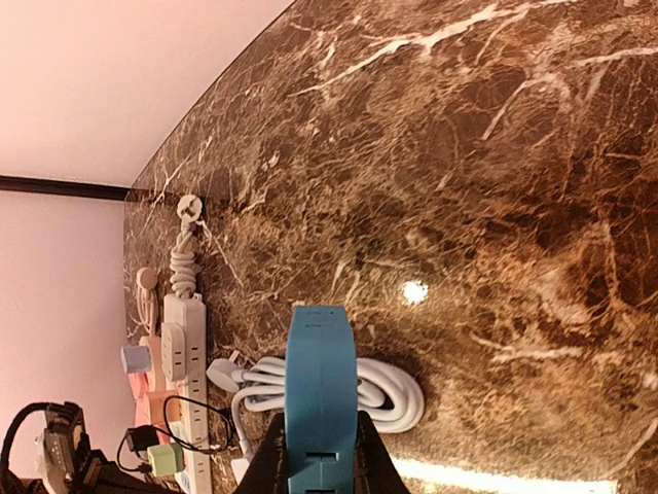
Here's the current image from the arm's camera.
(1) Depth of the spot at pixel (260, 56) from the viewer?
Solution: 13.6 inches
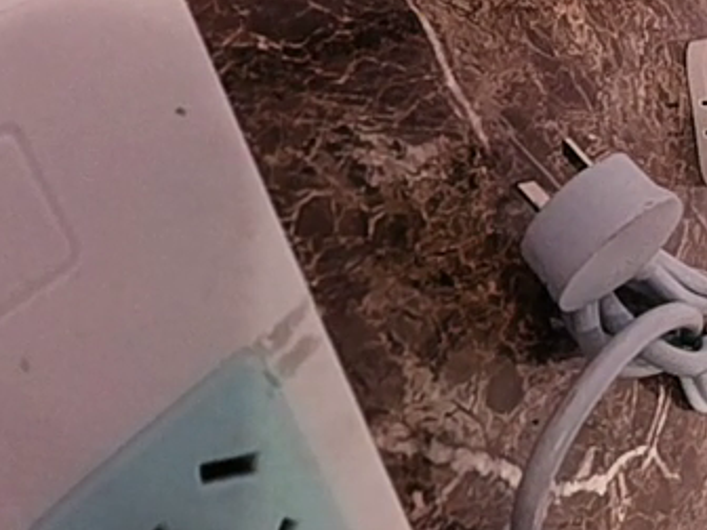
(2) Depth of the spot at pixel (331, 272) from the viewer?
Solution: 5.1 inches
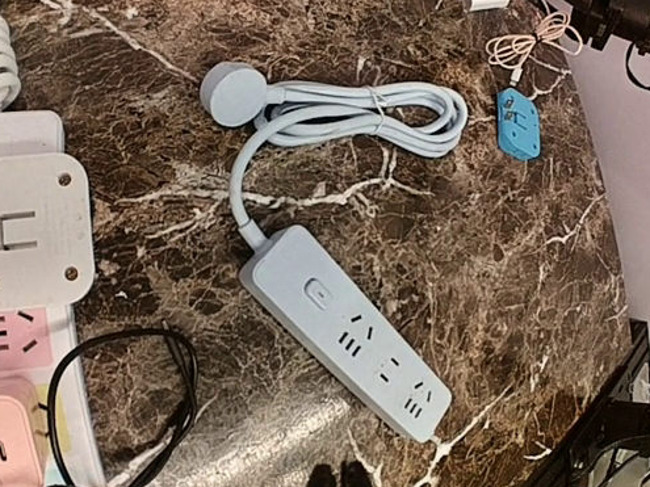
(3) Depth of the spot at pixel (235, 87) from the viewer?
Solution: 9.0 inches
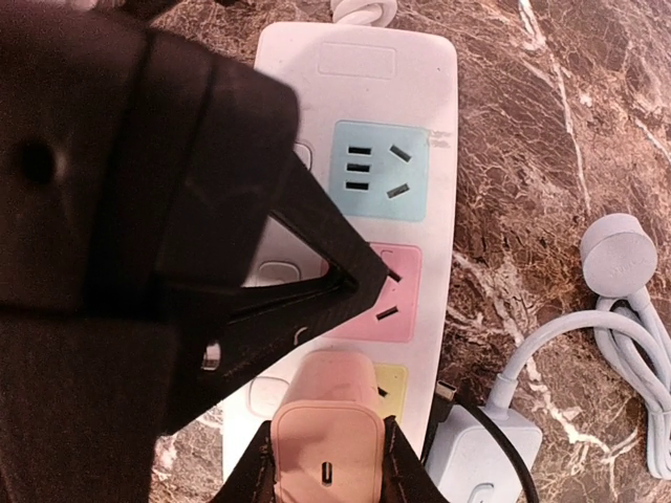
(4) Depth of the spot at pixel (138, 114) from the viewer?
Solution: 0.8 inches
